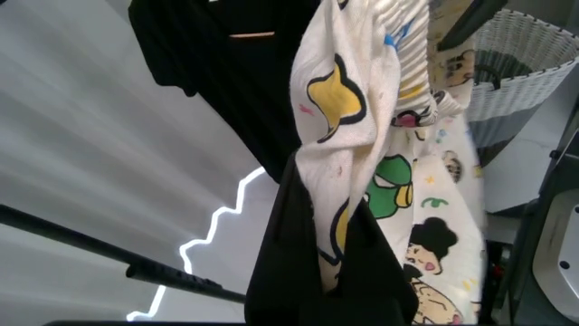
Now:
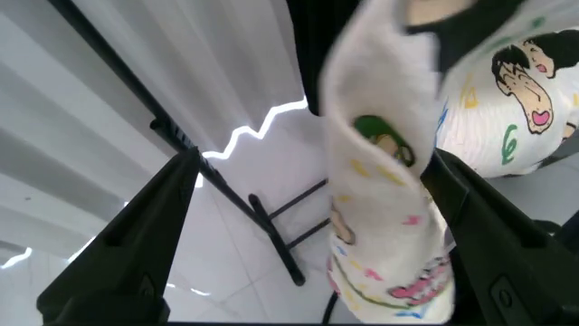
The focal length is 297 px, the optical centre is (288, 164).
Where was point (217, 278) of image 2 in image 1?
out of view
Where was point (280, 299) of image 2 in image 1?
out of view
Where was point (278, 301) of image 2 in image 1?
out of view
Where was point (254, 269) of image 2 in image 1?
out of view
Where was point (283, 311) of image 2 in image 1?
out of view
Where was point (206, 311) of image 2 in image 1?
out of view
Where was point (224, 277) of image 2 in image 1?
out of view
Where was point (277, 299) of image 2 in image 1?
out of view
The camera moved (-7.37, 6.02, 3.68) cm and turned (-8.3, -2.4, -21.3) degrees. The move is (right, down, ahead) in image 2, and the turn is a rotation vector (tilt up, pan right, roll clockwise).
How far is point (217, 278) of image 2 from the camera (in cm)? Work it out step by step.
Same point in image 1: out of view, so can't triangulate
Depth by eye ≈ 110.1 cm
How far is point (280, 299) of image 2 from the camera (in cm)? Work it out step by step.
Same point in image 1: out of view, so can't triangulate
Depth by eye ≈ 102.8 cm
